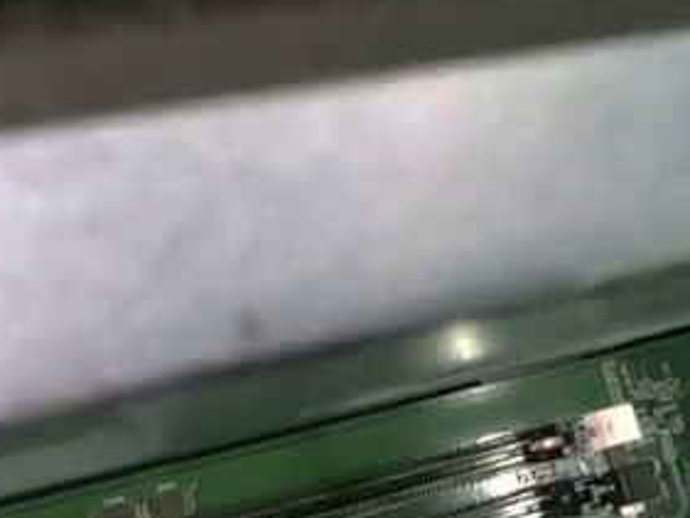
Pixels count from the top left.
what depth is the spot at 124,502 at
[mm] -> Estimated at 161 mm.
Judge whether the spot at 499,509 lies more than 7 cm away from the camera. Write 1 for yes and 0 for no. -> 1
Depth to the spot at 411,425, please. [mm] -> I'd say 174 mm.
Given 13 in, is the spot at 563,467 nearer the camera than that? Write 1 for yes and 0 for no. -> 1
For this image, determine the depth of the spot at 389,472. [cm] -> 17.1 cm, roughly.
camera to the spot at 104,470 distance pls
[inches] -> The spot at 104,470 sits about 6.4 in away.
